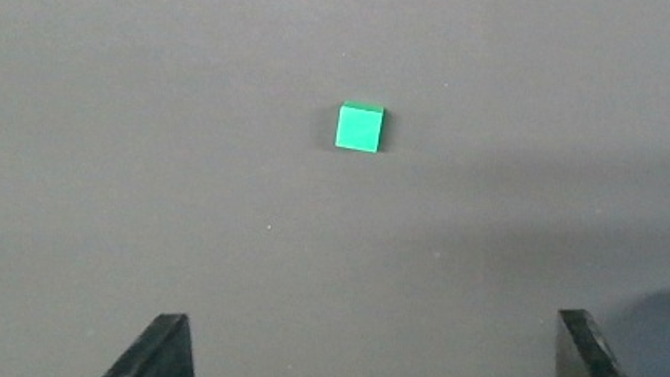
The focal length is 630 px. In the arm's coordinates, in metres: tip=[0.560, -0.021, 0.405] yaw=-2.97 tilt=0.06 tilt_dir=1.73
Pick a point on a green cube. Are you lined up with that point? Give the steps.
Green cube: at (358, 131)
Where the gripper would land: (404, 120)
Gap right in the picture: about -0.041 m
Gap up in the picture: about -0.006 m
Picture right, in the arm's axes = (cos(yaw), sin(yaw)) = (cos(-2.97), sin(-2.97)) = (-0.985, -0.171)
Picture up, in the arm's axes = (-sin(yaw), cos(yaw)) = (0.171, -0.985)
Move = gap right * picture right + gap up * picture up = -0.041 * (-0.985, -0.171) + (-0.006) * (0.171, -0.985) = (0.039, 0.013) m
New position = tip + move = (0.560, -0.021) + (0.039, 0.013) = (0.599, -0.008) m
Distance to move = sqrt(0.039^2 + 0.013^2) = 0.041 m
Lined up (within 0.02 m)? 0.041 >= 0.02, so no
